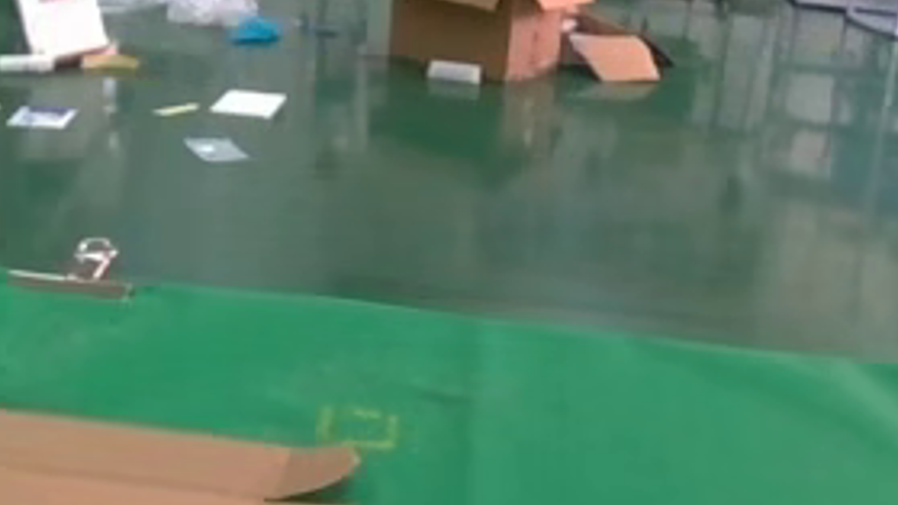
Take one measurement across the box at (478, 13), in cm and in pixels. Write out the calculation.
True size: about 56.8 cm
Endpoints: (393, 4), (562, 22)
Apparent size = sqrt((562 - 393)^2 + (22 - 4)^2) = 170 px
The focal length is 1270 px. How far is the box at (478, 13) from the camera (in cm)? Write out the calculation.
Distance = focal length * true size / apparent size = 1270 * 56.8 / 170 = 424.3 cm
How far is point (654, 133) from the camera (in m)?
3.992
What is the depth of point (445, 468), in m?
0.593
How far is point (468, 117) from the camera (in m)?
3.951
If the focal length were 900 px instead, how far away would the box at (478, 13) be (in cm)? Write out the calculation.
Distance = focal length * true size / apparent size = 900 * 56.8 / 170 = 300.7 cm
